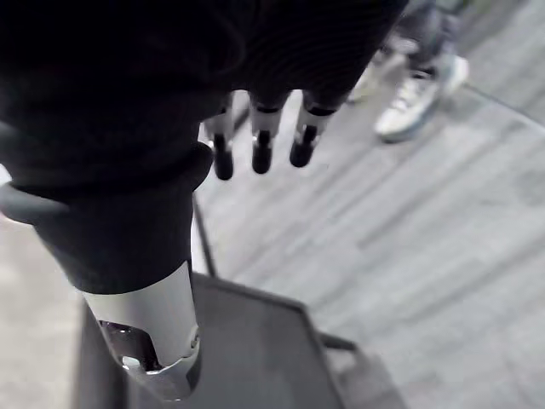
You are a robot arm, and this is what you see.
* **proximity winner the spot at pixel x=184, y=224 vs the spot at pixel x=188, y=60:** The spot at pixel x=188, y=60
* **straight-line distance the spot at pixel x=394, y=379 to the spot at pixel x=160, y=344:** 58.5 cm
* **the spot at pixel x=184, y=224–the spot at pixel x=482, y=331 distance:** 58.0 cm
